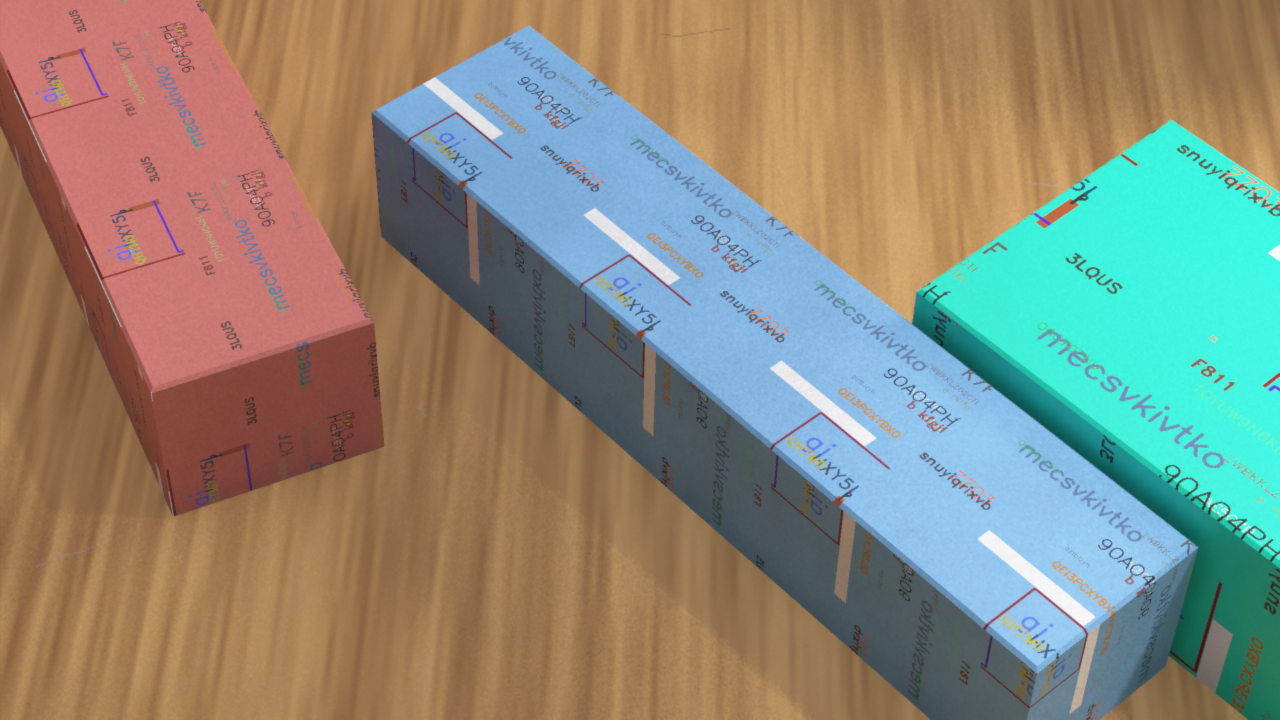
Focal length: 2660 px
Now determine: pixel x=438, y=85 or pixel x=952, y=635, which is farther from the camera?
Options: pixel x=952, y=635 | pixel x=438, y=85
pixel x=438, y=85
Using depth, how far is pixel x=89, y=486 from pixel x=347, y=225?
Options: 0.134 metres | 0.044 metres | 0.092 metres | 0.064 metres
0.092 metres
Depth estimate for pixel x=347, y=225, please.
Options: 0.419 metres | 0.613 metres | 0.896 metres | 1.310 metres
0.613 metres
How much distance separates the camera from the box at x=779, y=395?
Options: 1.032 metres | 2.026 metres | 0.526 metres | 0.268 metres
0.526 metres
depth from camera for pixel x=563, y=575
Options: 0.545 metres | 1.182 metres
0.545 metres
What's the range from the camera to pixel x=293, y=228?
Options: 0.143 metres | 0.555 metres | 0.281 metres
0.555 metres
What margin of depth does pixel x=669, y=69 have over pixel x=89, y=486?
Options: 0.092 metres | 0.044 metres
0.092 metres
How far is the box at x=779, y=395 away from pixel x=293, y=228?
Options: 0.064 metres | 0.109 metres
0.109 metres
